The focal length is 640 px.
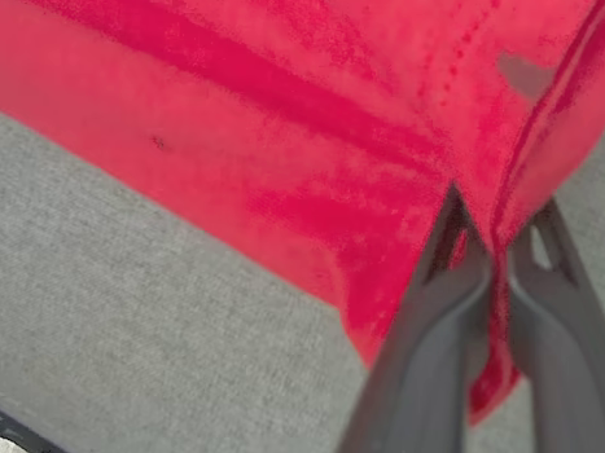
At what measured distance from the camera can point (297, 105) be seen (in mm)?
156

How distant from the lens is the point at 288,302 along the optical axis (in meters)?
0.170

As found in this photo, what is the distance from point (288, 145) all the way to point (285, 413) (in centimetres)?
7.0

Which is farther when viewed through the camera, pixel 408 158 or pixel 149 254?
pixel 149 254

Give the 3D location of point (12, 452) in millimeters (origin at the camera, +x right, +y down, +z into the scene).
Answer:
(-179, 142, 485)

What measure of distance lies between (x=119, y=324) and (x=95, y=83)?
65mm

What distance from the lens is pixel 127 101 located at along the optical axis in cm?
17.5

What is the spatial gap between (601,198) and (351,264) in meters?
0.061

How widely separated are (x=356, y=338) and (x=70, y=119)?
0.312 feet

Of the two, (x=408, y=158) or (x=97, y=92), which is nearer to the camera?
(x=408, y=158)

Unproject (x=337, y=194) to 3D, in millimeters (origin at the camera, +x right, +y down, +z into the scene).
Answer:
(8, -8, 154)

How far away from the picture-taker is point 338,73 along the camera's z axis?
149 mm

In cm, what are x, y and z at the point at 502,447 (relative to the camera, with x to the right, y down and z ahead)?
(4.6, 5.2, 14.8)

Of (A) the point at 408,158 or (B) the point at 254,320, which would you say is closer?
(A) the point at 408,158

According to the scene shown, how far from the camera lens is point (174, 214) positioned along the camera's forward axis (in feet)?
0.597

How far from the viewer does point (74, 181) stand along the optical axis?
194 mm

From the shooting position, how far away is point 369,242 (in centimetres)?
15.2

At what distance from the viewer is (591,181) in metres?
0.135

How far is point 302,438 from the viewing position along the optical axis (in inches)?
6.96

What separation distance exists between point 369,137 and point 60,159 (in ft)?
0.302

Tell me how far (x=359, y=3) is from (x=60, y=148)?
0.096m
